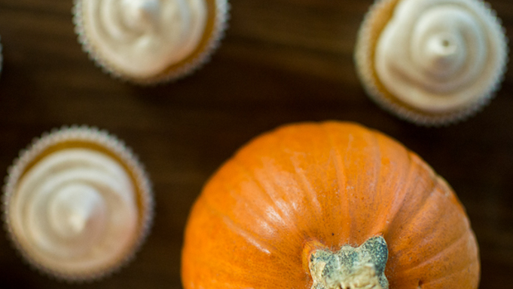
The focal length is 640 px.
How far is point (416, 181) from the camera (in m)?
0.25
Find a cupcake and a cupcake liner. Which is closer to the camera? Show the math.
Cupcake: pixel (77, 203), depth ≈ 27.9 cm
Cupcake liner: pixel (113, 149), depth ≈ 31.0 cm
Compare the depths: 27.9 < 31.0
Closer to the camera: cupcake
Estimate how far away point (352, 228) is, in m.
0.23
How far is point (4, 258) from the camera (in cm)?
32.2
